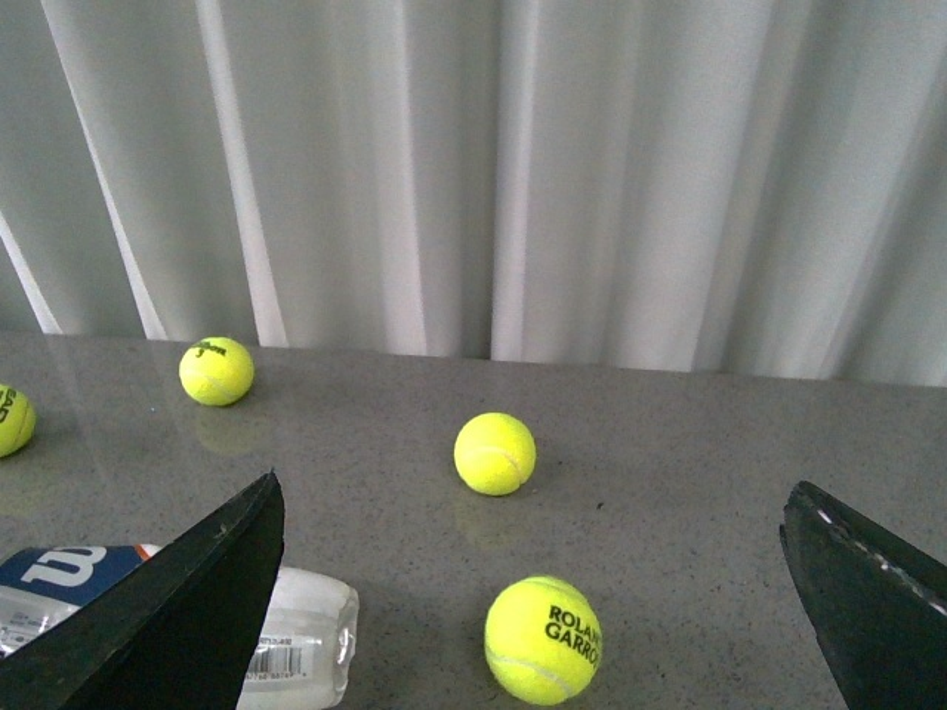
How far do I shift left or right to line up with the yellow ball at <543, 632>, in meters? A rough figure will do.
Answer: right by 0.03 meters
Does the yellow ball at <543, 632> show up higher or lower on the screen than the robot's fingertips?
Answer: lower
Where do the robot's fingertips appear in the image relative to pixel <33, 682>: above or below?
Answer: above
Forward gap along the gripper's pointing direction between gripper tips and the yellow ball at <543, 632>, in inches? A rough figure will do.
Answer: 5 inches
